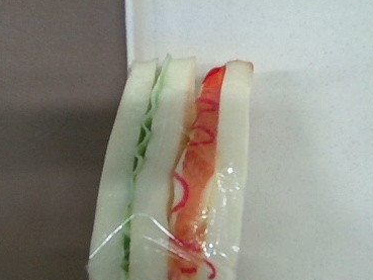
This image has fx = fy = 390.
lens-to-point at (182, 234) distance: 12.1 cm
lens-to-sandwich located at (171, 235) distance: 12.1 cm
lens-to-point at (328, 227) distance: 19.9 cm
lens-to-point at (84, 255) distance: 21.8 cm
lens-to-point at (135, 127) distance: 14.7 cm
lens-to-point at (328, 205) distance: 19.7 cm
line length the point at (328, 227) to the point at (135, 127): 11.8 cm
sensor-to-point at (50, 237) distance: 21.9 cm
